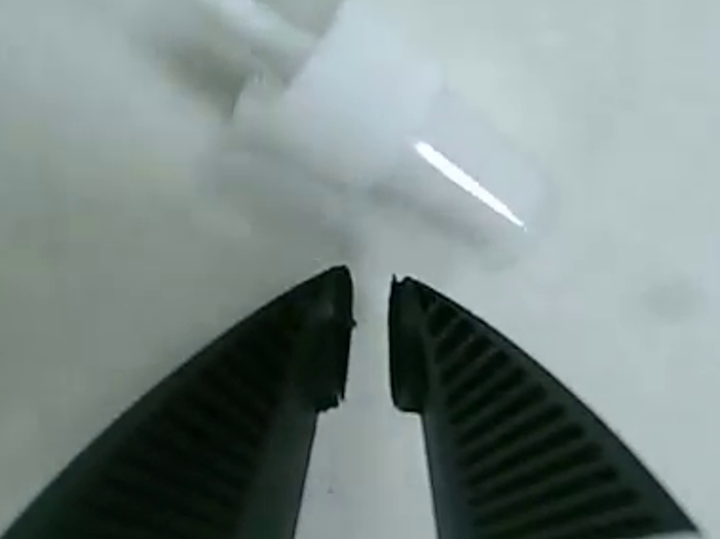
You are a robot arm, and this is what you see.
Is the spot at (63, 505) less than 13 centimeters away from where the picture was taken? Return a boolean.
true
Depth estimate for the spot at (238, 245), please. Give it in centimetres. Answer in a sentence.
By my estimate, the spot at (238, 245) is 15.2 centimeters from the camera.
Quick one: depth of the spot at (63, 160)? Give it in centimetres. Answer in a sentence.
The z-distance from the camera to the spot at (63, 160) is 14.3 centimeters.
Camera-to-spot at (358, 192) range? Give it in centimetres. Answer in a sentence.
From the lens, the spot at (358, 192) is about 15.3 centimeters away.
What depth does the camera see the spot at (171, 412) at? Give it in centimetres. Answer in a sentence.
From where the picture was taken, the spot at (171, 412) is about 10.6 centimeters away.
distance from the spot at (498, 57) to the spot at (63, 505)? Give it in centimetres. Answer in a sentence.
Measured in 3D, the distance from the spot at (498, 57) to the spot at (63, 505) is 10.3 centimeters.
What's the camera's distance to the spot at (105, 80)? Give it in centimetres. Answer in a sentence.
Relative to the camera, the spot at (105, 80) sits at a depth of 14.1 centimeters.
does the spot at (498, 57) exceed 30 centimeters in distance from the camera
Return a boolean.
false
